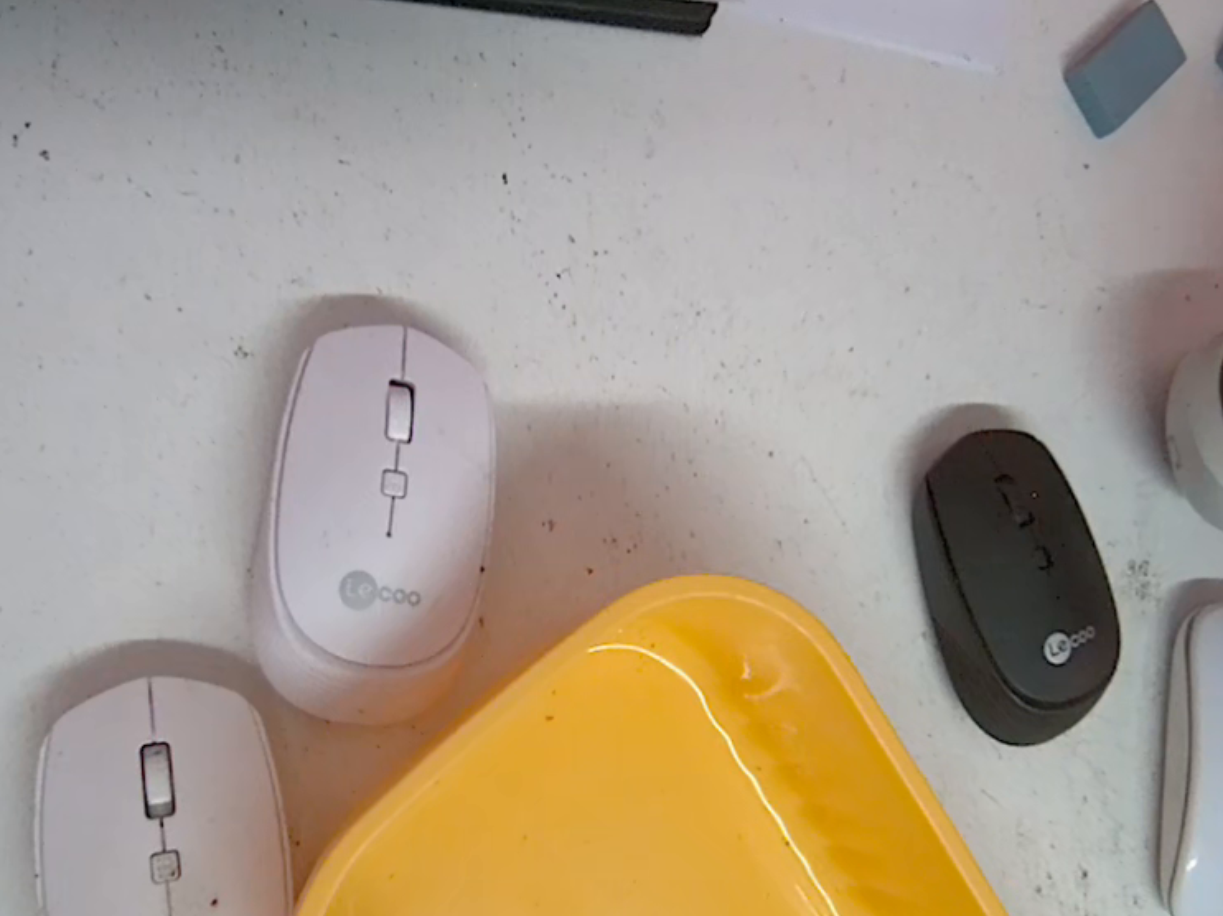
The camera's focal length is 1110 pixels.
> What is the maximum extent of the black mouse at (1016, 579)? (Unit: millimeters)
95 millimeters
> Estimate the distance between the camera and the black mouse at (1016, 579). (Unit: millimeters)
354 millimeters
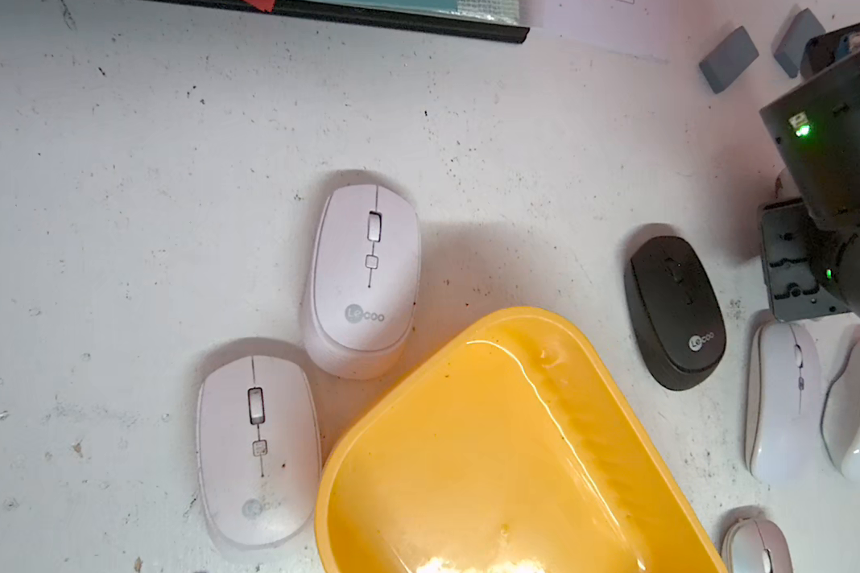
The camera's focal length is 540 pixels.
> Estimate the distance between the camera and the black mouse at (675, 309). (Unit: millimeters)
354 millimeters
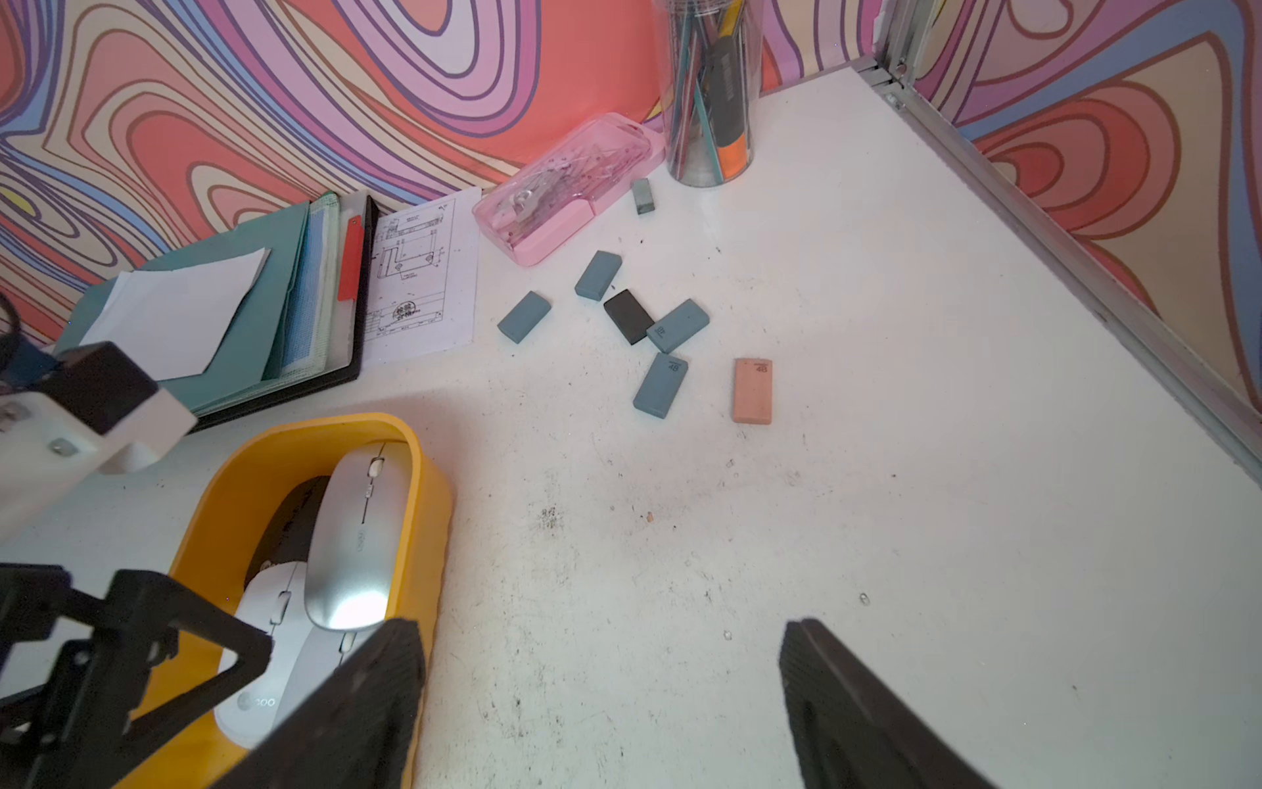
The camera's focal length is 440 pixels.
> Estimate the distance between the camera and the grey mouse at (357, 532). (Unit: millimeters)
268 millimeters
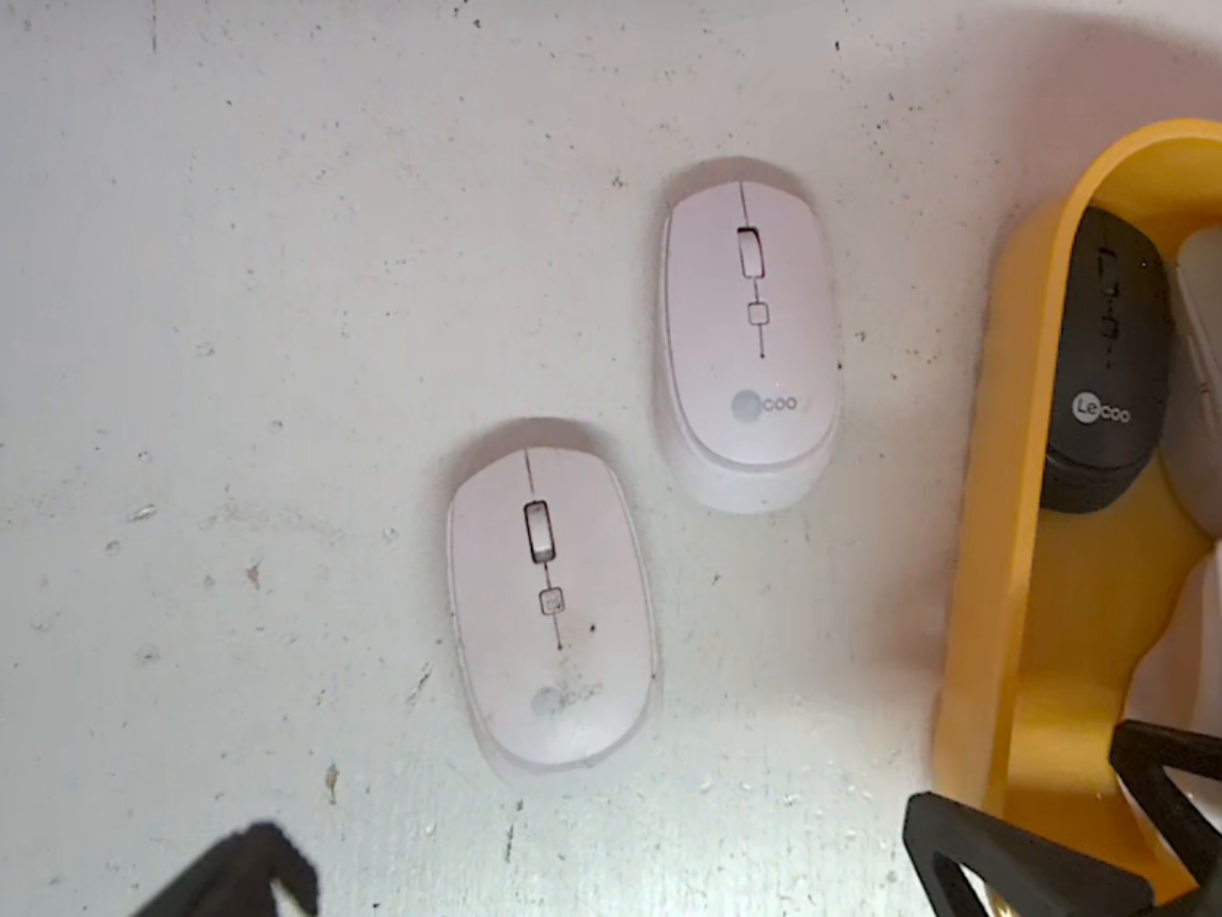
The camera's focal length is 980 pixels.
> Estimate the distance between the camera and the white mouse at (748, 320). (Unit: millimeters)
302 millimeters
